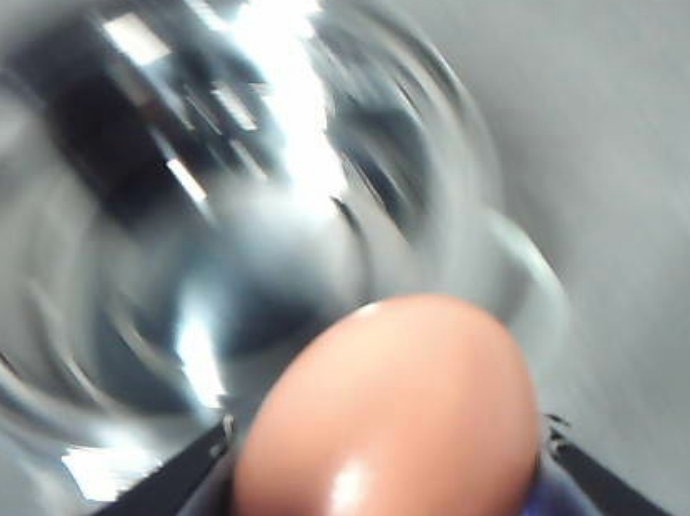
(1) Could you work out the distance between the surface at <649, 248> and the surface at <334, 348> in centimetres? Tell me briefly.
Solution: About 36.5 cm, straight-line.
(2) How far is the brown egg seen at <385, 496> from where the picture was taken in centimetres? Tell me briefly.
Solution: About 9.4 cm.
(3) what depth is the surface at <280, 408> at
[centimetres] Answer in a sentence.
Solution: It's about 10.7 cm away.
(4) Measure the surface at <22, 495> to the brown egg seen at <385, 496>, straight line. [centimetres] Tell me briefly.
Solution: Estimated: 36.3 cm.
(5) which of the surface at <262, 481> and the surface at <649, 248> does the camera see from farther away
Tell me briefly.
Solution: the surface at <649, 248>
(6) Now determine: the surface at <334, 348> or the surface at <627, 352>, which is farther from the camera? Answer in a sentence.
Solution: That's the surface at <627, 352>.
(7) How far into the scene is the surface at <22, 495>, counting from the camera in centimetres? Tell me briefly.
Solution: Roughly 39.8 cm.
